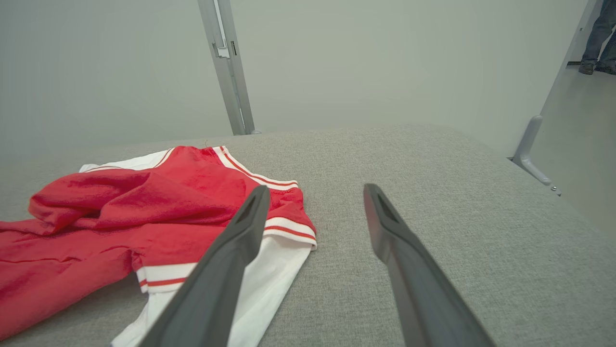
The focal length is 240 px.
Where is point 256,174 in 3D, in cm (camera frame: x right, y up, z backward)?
(-6.6, -0.2, -30.9)

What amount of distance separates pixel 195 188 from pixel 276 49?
1.742ft

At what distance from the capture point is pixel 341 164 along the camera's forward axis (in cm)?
33.3

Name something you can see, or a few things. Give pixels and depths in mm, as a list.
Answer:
- garment (145,203): 217 mm

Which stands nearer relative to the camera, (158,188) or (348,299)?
(348,299)

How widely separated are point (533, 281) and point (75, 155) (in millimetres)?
670

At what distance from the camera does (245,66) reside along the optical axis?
0.676 metres

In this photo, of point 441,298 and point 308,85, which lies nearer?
point 441,298

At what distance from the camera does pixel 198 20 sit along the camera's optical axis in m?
0.596

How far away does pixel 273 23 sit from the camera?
0.616m

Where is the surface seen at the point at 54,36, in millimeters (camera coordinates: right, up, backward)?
(-682, 371, -593)

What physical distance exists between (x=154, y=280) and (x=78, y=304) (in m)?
0.081

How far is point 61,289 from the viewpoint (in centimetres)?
16.1

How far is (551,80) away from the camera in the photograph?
70.3cm

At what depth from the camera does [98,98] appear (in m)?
0.689

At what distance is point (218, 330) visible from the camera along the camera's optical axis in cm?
5.8

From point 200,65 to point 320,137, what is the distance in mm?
462

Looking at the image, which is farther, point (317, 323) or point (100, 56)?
point (100, 56)
